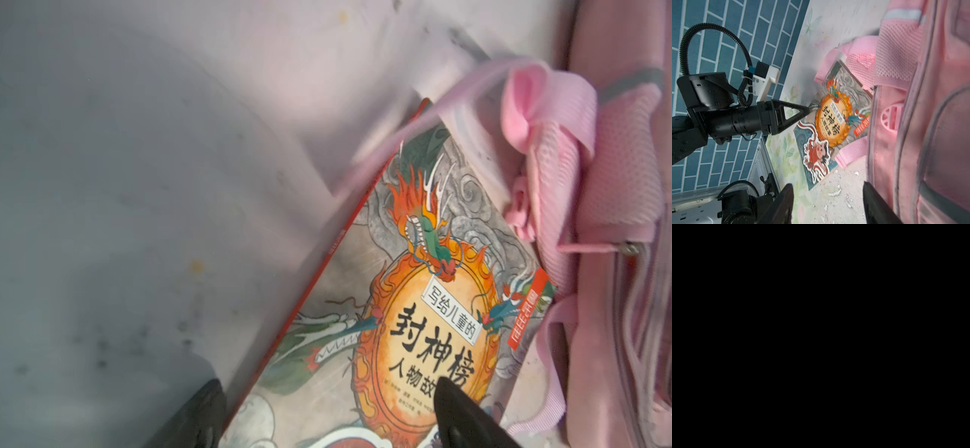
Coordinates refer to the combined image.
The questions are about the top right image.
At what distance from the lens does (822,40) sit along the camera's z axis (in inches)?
14.19

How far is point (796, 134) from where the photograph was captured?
0.390 meters

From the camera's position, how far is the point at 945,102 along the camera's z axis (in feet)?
0.323

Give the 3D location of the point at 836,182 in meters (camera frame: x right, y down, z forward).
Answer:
(0.033, 0.133, 0.246)

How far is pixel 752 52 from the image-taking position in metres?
0.487

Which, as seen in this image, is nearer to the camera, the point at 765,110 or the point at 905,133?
the point at 905,133

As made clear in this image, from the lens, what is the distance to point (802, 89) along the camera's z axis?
1.320ft

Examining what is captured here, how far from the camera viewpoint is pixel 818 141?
298 mm

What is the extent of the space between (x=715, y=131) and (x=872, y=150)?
28.1 cm

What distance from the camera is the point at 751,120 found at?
253 mm

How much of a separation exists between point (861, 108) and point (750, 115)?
0.213 metres

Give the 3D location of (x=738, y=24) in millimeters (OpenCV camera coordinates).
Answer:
(-270, -266, 436)

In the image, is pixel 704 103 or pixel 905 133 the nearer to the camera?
pixel 905 133

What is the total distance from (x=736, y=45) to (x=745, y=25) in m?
0.067

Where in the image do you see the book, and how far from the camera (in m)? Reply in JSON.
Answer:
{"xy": [837, 124], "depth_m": 0.251}

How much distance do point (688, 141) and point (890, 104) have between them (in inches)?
12.26

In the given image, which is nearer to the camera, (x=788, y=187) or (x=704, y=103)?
(x=788, y=187)

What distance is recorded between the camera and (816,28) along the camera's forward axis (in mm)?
395
